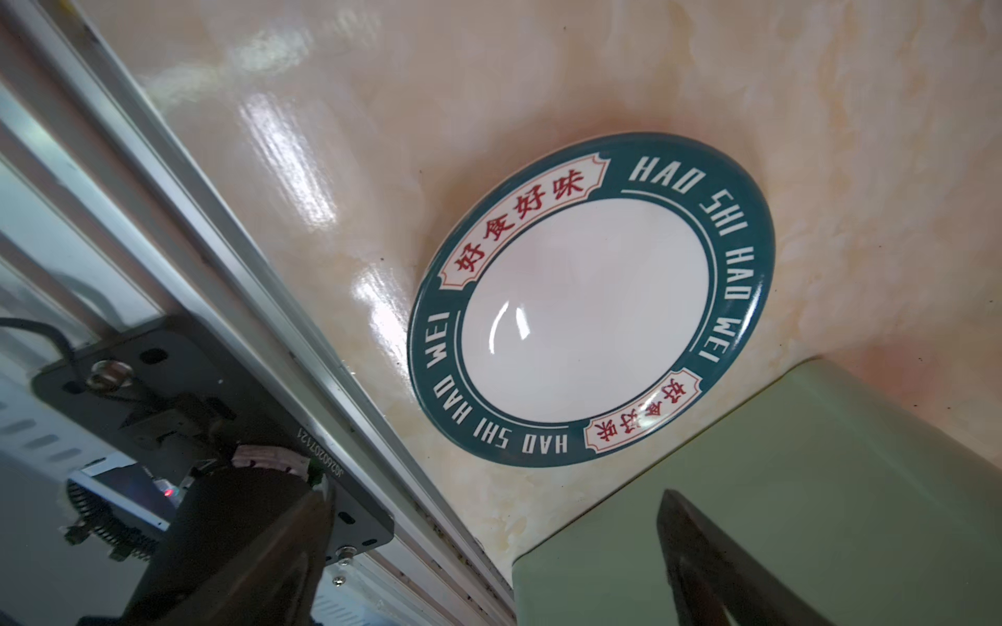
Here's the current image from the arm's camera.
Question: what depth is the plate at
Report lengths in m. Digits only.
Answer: 0.171

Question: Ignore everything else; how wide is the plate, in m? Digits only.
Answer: 0.172

